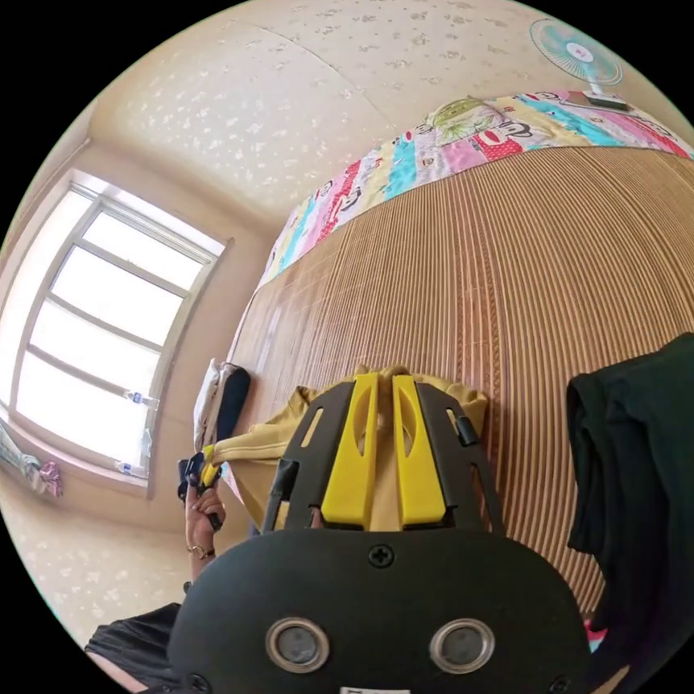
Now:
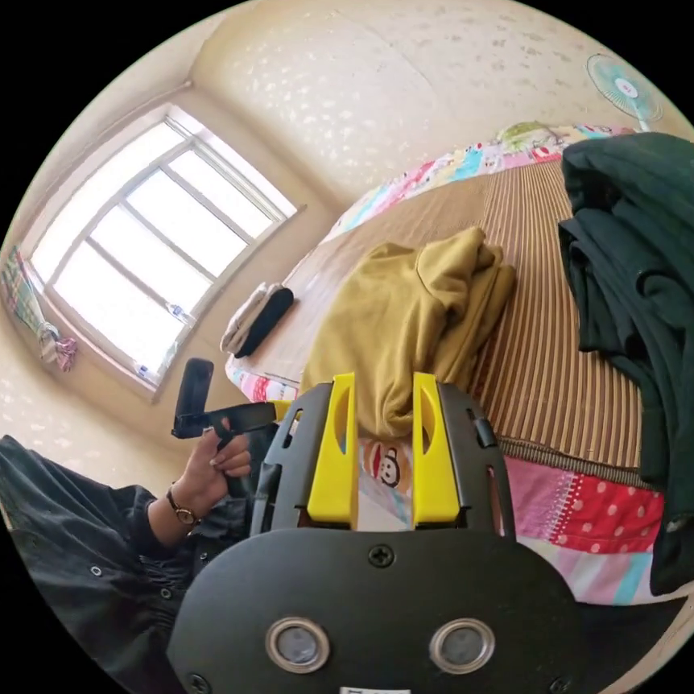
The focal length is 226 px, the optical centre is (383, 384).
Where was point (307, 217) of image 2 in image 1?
[238, 251]
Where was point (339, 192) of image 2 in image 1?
[264, 214]
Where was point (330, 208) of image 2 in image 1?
[259, 234]
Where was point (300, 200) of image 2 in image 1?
[226, 235]
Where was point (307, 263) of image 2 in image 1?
[251, 316]
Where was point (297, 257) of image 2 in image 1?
[239, 298]
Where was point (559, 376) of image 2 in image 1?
[553, 541]
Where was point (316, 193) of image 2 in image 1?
[240, 221]
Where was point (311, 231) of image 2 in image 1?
[246, 265]
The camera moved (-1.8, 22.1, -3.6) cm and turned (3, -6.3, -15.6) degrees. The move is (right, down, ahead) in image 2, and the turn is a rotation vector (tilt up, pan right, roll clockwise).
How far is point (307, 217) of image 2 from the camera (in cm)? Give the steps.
Same point in image 1: (238, 251)
Lens distortion: too large to triangulate
Estimated depth: about 154.1 cm
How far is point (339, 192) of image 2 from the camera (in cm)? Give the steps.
Same point in image 1: (264, 214)
Lens distortion: too large to triangulate
Estimated depth: about 146.7 cm
